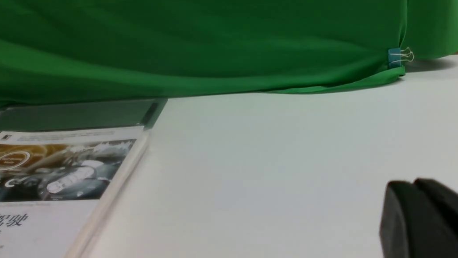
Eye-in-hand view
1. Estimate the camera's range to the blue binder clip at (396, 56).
0.606 m
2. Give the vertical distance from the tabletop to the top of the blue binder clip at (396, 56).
0.046 m
